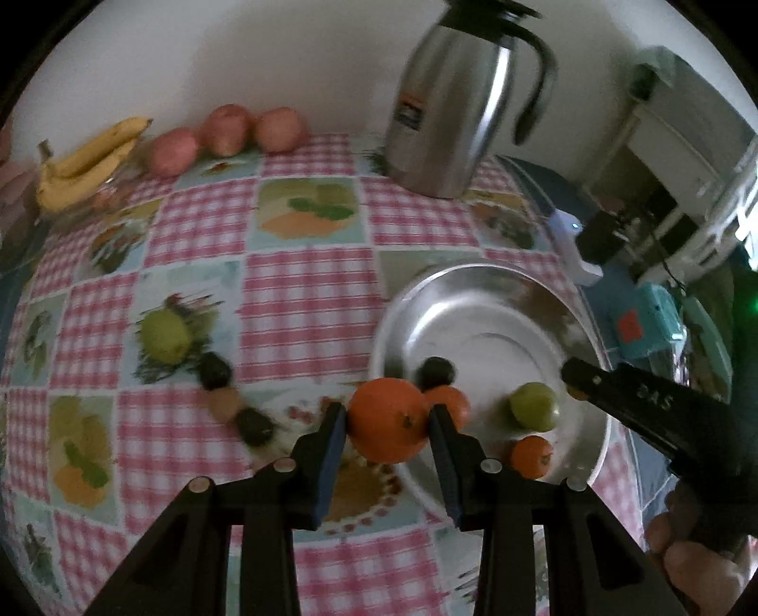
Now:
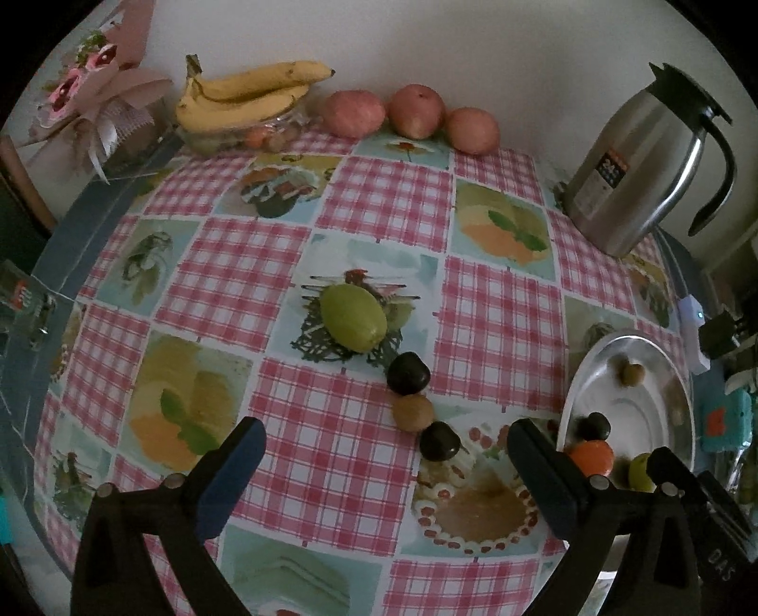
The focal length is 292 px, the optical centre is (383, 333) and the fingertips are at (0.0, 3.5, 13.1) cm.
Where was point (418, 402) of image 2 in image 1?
[219, 394]
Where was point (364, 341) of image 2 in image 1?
[172, 355]
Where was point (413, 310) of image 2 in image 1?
[219, 314]
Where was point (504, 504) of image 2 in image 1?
[351, 477]
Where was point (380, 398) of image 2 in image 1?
[200, 401]
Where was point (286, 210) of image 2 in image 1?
[122, 261]
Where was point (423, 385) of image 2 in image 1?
[227, 378]
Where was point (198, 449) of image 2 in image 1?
[96, 483]
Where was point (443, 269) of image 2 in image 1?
[244, 268]
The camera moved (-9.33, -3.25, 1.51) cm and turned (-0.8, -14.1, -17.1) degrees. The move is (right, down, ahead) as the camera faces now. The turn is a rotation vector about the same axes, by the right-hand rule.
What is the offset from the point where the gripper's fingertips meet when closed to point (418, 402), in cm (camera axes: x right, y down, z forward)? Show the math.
In image 1: (219, 394)
Lens distortion: too large to triangulate
Estimated depth: about 17.8 cm
Right of the camera = (x - centre x) * depth / focal length = (418 - 383) * 17.8 / 292 = 2.1 cm
Down from the camera = (y - centre y) * depth / focal length = (402 - 333) * 17.8 / 292 = 4.2 cm
Offset = (right, down, depth) - fingertips = (2.1, 4.2, 17.8) - (0.0, 3.5, 13.1) = (2.1, 0.7, 4.7) cm
Between the fingers? no
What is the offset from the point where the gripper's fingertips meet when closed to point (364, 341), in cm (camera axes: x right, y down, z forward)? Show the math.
In image 1: (172, 355)
Lens distortion: too large to triangulate
Estimated depth: about 18.7 cm
Right of the camera = (x - centre x) * depth / focal length = (364 - 383) * 18.7 / 292 = -1.2 cm
Down from the camera = (y - centre y) * depth / focal length = (341 - 333) * 18.7 / 292 = 0.5 cm
Offset = (right, down, depth) - fingertips = (-1.2, 0.5, 18.7) - (0.0, 3.5, 13.1) = (-1.2, -3.0, 5.6) cm
Between the fingers? no
